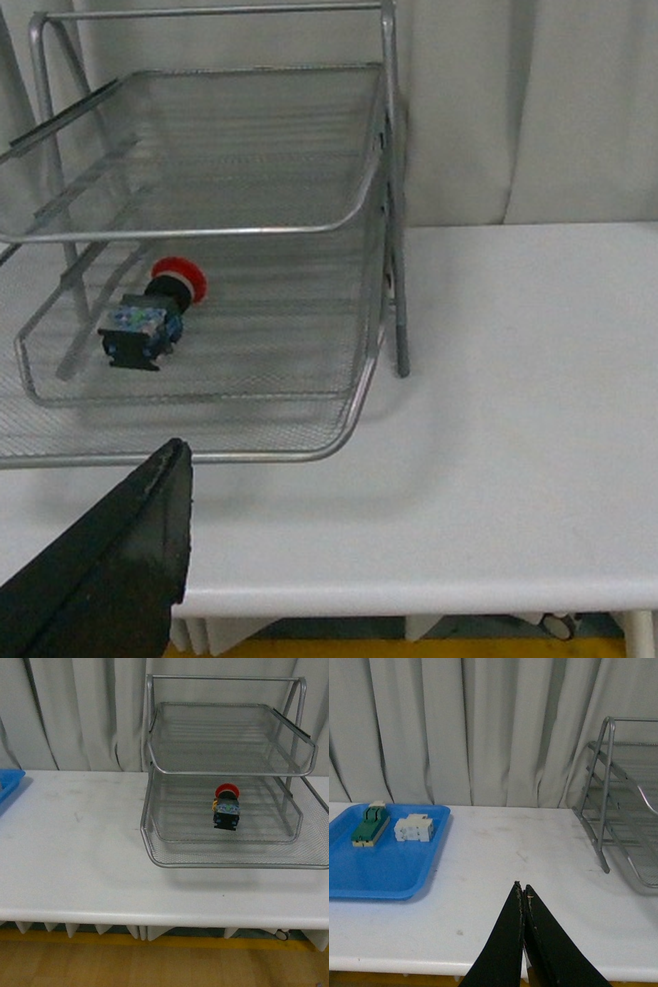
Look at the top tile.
the button seen at (x=153, y=314) axial distance ahead of gripper: 263 millimeters.
required lateral move for the button seen at (x=153, y=314): Left.
